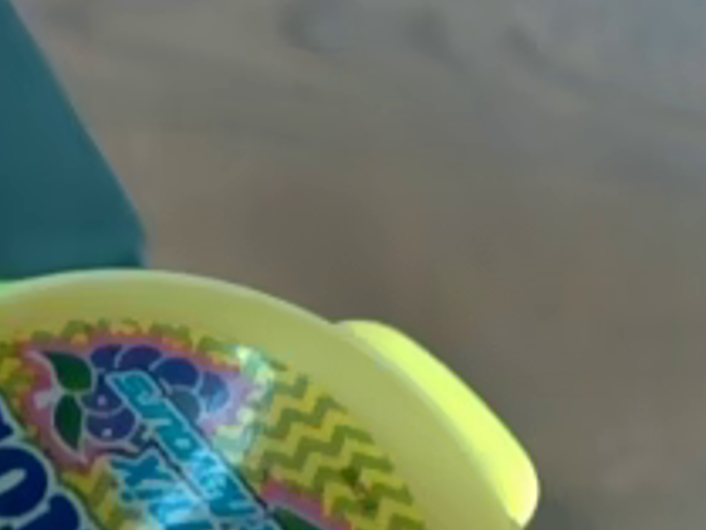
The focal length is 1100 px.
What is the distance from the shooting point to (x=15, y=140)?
42.5cm

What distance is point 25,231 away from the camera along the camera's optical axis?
402 mm

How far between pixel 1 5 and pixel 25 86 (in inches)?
2.31

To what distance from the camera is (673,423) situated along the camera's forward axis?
2.302 feet

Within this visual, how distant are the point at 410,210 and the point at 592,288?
0.14 meters

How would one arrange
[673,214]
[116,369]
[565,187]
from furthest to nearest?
1. [673,214]
2. [565,187]
3. [116,369]

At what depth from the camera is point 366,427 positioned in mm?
74

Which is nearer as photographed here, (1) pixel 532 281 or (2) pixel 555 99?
(1) pixel 532 281

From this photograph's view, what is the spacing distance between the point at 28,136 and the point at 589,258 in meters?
0.38

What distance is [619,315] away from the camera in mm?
701

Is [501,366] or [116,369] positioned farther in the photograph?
[501,366]

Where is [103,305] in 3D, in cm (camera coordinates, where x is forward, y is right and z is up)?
(7.6, -1.8, -0.3)

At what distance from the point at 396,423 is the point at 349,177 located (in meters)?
0.53

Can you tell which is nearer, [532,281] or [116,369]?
[116,369]

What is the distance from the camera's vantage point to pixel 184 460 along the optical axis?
0.07 metres

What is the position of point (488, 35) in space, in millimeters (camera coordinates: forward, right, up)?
(704, 75, 135)

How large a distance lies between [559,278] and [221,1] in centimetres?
25.4

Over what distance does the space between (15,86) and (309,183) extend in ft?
0.59

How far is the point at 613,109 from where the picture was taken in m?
0.76

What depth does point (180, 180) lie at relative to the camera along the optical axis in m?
0.53

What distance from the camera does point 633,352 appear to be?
699 millimetres

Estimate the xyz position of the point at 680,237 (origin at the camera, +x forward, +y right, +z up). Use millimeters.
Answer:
(761, 201, 14)

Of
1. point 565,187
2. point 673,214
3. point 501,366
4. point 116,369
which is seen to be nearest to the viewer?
point 116,369
